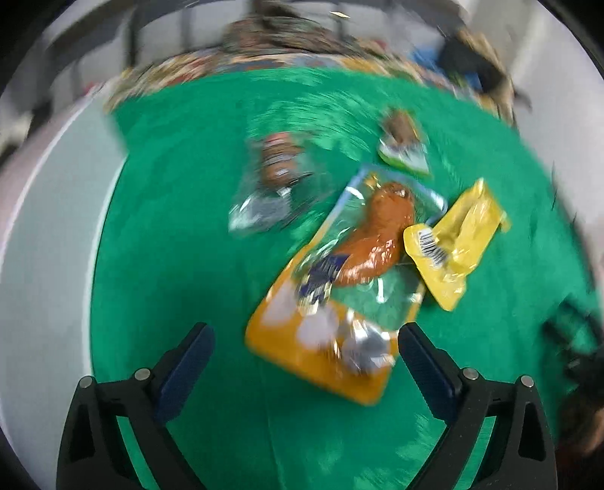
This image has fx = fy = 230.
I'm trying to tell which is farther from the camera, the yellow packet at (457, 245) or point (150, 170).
point (150, 170)
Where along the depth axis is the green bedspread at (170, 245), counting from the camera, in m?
0.159 m
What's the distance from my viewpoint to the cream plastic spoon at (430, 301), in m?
The camera can't see the cream plastic spoon from here.
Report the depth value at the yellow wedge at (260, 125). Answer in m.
I can't see the yellow wedge here.
